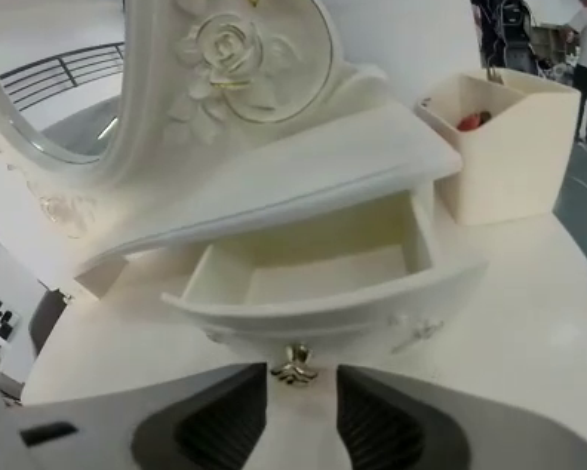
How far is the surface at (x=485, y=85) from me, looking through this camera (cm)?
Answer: 14 cm from the camera.
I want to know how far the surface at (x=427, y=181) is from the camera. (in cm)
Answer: Somewhere near 10 cm.
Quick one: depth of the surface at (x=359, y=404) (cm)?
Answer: Depth: 8 cm.
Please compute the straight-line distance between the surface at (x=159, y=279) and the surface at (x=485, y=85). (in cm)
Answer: Best guess: 46 cm.
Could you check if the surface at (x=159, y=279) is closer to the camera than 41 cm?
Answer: Yes
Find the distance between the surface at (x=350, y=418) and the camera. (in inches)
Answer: That's 3 in.
